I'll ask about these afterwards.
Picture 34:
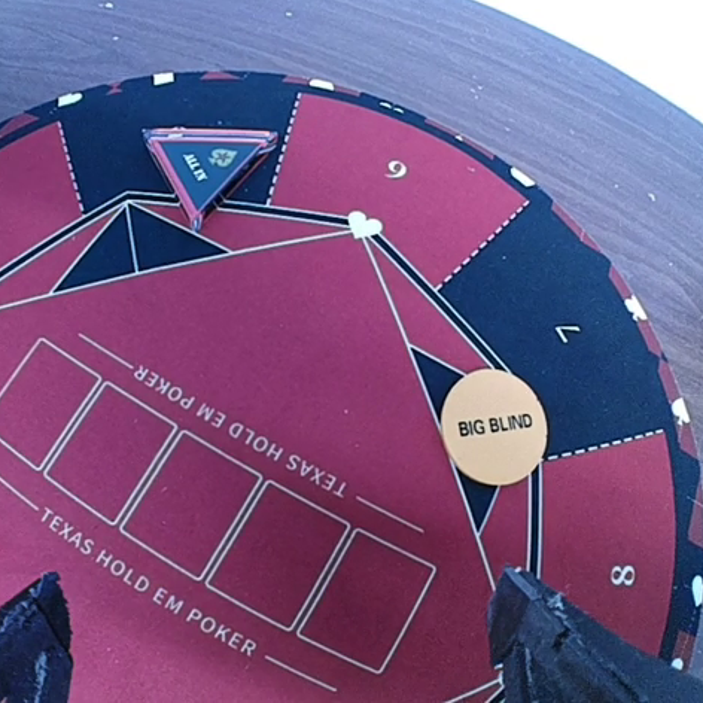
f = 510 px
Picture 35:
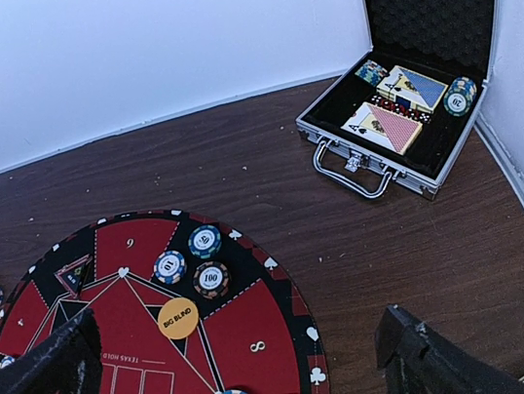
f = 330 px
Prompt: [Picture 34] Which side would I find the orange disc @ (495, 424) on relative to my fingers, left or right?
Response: The orange disc @ (495, 424)? right.

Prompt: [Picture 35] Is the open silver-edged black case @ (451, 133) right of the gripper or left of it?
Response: My answer: right.

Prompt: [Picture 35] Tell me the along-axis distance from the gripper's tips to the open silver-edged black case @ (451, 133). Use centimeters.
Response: Roughly 27.3 centimeters.

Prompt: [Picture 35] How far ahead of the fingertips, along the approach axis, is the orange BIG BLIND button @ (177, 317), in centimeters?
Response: 16.5 centimeters.

